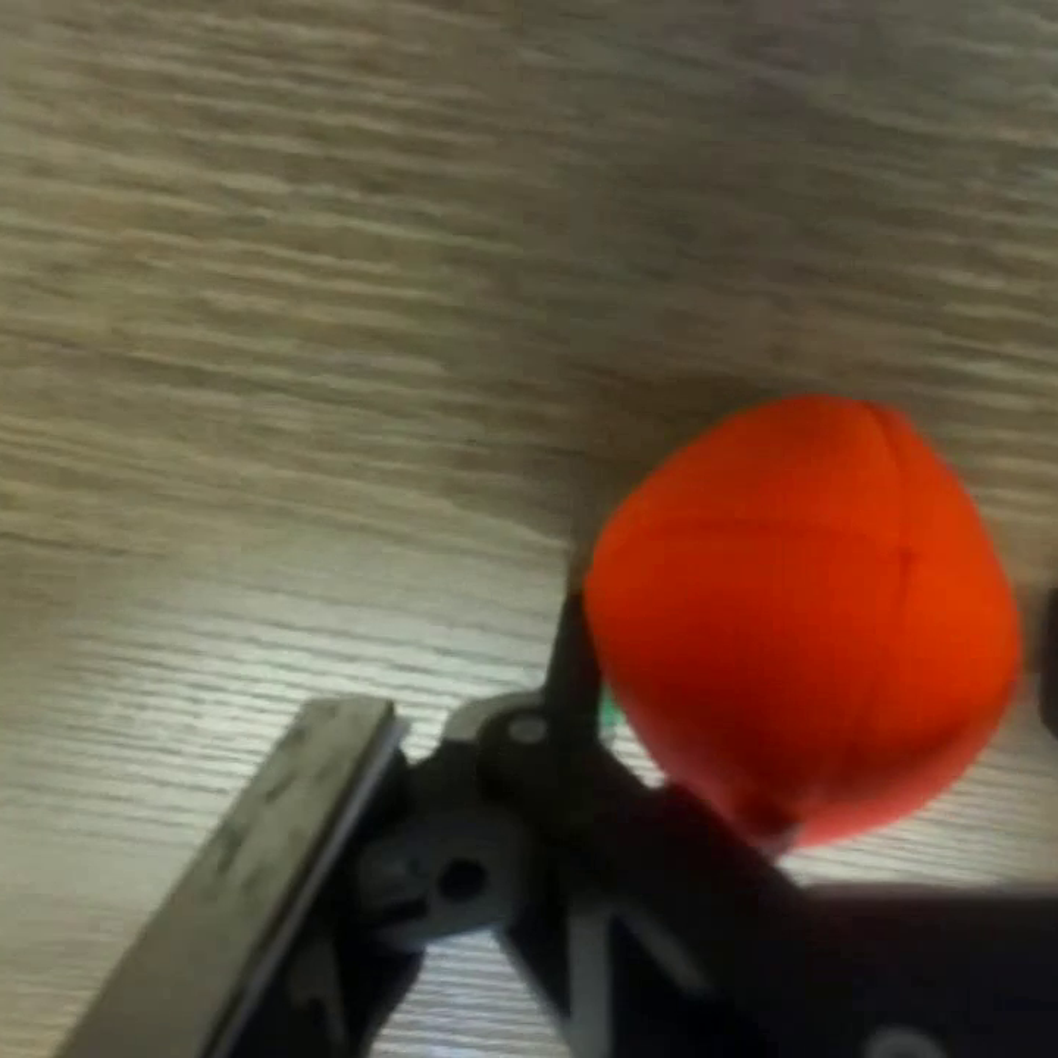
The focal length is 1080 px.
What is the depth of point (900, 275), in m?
0.137
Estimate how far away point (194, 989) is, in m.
0.080
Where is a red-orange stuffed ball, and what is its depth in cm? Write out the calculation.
Pixel: (813, 603)
Edges: (636, 730), (980, 516)
Size in the image = √((980 - 636)² + (730 - 516)²) = 405 px
Real size ≈ 4.9 cm
Depth = focal length · real size / size in the image = 1080 · 4.9 / 405 = 13.1 cm
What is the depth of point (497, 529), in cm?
15.7
